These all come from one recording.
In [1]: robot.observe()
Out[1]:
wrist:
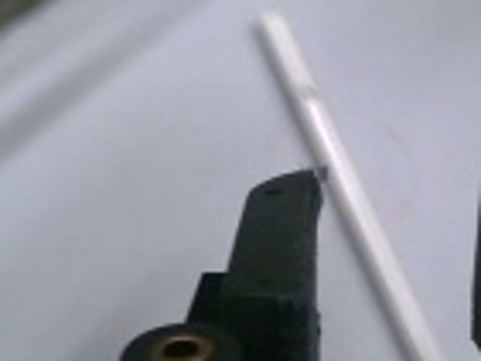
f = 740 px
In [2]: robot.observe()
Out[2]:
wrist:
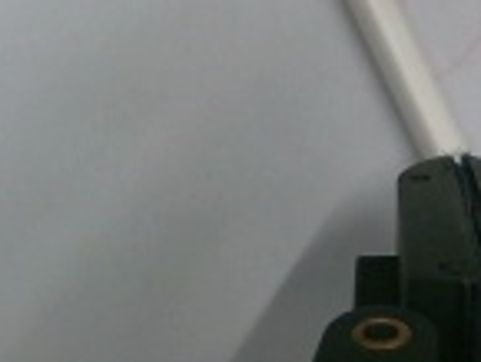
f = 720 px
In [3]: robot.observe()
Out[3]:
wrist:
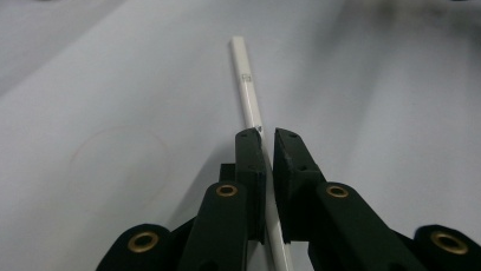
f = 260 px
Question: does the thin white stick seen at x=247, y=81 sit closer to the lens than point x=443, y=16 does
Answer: Yes.

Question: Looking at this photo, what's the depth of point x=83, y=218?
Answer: 3.8 in.

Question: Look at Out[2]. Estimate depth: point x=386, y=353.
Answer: 2.6 in.

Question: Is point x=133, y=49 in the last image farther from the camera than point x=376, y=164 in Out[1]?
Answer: No.

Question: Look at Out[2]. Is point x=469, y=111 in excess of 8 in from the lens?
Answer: No.

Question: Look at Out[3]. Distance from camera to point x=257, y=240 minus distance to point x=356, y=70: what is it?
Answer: -2.6 in.

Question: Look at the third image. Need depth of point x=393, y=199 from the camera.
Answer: 4.5 in.

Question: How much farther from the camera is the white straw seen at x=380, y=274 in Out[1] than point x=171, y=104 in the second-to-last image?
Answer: 1.9 in.

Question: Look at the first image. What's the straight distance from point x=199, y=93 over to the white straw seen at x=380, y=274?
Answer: 2.7 in.

